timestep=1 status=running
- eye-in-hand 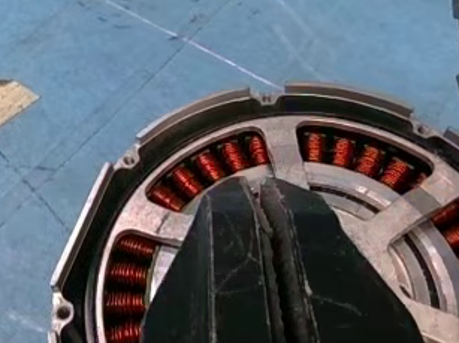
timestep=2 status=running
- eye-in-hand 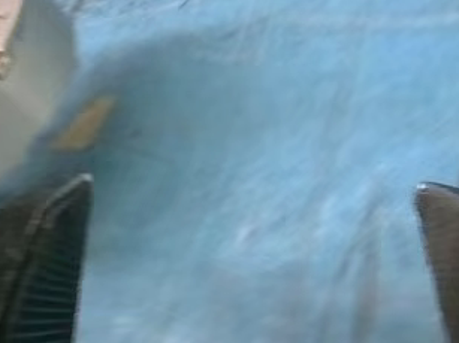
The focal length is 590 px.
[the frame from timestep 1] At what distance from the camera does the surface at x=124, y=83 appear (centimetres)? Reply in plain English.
Roughly 18.1 centimetres.

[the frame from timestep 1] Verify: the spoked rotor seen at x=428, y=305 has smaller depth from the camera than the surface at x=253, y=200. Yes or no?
no

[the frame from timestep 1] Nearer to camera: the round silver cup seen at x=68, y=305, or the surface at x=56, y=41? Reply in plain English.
The round silver cup seen at x=68, y=305 is closer to the camera.

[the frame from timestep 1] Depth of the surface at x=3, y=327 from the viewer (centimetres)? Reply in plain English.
That's 13.9 centimetres.

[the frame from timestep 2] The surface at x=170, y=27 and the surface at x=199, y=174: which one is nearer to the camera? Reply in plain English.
That would be the surface at x=199, y=174.

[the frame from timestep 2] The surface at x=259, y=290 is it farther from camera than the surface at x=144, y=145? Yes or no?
no

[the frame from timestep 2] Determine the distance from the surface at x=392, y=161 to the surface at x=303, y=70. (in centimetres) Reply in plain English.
It's about 4.4 centimetres.

